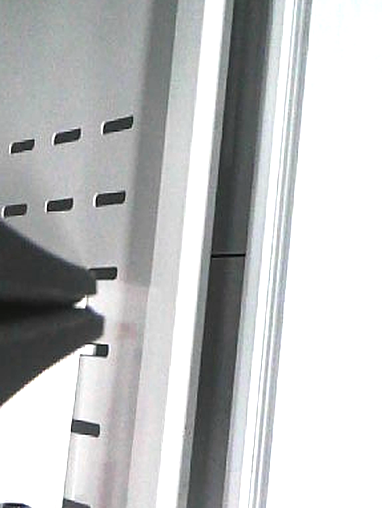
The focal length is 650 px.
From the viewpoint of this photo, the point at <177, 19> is 334 millimeters away.
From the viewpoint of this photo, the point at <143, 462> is 303 millimeters away.
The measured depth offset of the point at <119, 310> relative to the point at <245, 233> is 53 millimeters.
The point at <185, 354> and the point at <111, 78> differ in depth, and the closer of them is the point at <185, 354>.
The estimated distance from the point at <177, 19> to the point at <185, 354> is 165 millimeters.
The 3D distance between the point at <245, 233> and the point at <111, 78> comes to 136 millimeters.
